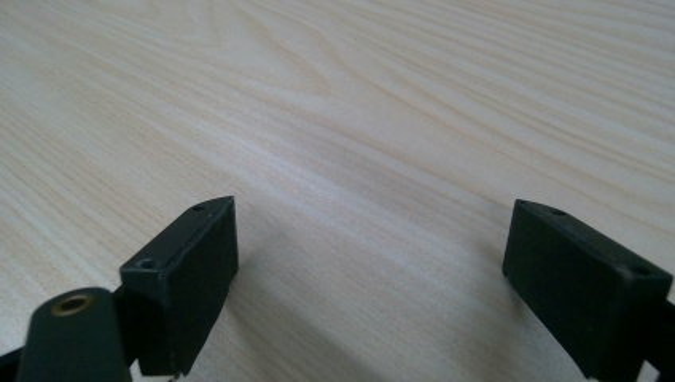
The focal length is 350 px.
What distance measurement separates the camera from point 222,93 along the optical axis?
138mm

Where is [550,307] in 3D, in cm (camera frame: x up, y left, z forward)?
(-2.5, -4.5, 7.2)

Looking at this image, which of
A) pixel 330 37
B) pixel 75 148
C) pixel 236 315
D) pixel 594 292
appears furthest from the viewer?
pixel 330 37

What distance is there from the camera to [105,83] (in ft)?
0.461

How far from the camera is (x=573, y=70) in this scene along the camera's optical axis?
0.471 feet

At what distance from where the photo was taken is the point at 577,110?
13.3 cm

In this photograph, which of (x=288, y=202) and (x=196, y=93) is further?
(x=196, y=93)

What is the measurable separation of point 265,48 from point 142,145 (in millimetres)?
65

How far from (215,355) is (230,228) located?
0.036 meters

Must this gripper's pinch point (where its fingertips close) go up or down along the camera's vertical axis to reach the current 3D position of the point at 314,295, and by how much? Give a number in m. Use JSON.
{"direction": "down", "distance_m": 0.023}

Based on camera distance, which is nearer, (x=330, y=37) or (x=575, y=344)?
(x=575, y=344)

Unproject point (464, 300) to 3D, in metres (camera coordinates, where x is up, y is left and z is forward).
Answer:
(-0.031, -0.036, 0.099)

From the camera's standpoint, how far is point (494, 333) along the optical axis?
0.094m

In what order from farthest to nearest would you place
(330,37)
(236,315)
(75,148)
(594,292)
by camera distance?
(330,37) → (75,148) → (236,315) → (594,292)

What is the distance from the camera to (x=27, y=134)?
0.419ft

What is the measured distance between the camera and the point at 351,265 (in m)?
0.104

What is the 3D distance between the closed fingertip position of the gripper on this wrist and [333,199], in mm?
11

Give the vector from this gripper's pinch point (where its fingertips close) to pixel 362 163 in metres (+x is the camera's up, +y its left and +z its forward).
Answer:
(0.016, 0.000, 0.009)

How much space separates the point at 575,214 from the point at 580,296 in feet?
0.191

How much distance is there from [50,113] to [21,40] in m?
0.052

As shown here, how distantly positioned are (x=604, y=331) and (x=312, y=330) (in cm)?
6.5

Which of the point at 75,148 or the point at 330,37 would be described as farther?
the point at 330,37

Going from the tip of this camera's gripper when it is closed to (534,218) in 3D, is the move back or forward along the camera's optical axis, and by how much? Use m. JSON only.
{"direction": "back", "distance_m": 0.035}

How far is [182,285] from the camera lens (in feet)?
0.204

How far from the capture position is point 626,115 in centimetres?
13.2

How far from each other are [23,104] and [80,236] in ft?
0.230

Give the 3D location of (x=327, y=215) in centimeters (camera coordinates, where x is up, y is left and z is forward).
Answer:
(-0.8, 0.3, 11.2)
